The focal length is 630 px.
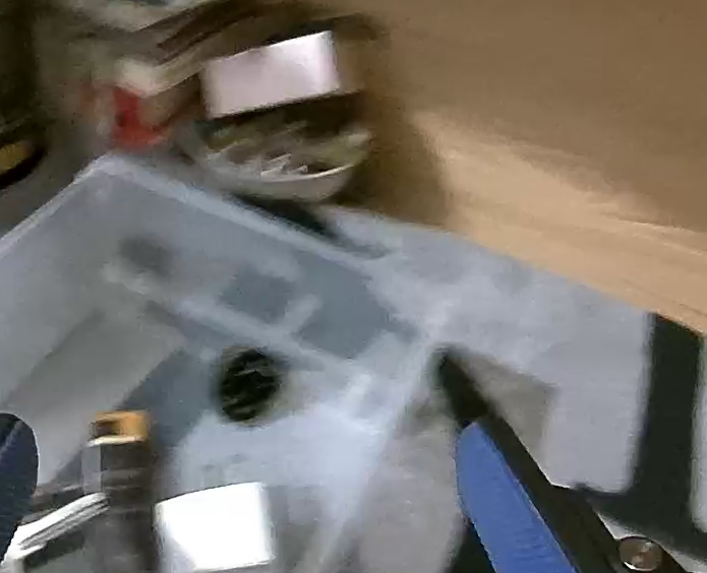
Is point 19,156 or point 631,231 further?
point 631,231

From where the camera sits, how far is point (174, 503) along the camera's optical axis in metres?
0.20

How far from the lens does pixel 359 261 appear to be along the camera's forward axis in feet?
0.77

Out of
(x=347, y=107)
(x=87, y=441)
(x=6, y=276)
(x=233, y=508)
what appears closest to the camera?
(x=233, y=508)

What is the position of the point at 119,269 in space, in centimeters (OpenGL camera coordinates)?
(-11.1, 0.8, -28.4)

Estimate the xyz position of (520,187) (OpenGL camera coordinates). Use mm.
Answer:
(109, 63, -395)

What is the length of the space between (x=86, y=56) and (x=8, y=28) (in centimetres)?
6.0

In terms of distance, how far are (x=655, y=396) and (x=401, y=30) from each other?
10.11 inches

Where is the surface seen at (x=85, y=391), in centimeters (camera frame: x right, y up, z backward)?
(-11.5, -4.7, -25.3)

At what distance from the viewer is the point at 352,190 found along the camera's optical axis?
432 millimetres

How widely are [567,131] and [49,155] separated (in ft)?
1.00

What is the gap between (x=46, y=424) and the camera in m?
0.24

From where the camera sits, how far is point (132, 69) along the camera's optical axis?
31.2cm

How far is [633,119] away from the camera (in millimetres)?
342

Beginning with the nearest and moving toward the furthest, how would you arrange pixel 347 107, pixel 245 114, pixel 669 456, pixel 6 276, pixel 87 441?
pixel 6 276
pixel 87 441
pixel 669 456
pixel 245 114
pixel 347 107

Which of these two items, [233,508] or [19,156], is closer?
[233,508]

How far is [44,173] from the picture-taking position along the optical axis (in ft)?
1.02

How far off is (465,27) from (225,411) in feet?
0.84

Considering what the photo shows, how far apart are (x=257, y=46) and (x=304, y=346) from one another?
167 mm

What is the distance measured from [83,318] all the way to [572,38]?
305 millimetres

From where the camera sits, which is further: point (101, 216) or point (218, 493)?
point (101, 216)

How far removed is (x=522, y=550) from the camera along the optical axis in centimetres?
9.2

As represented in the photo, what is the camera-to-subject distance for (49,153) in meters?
0.32
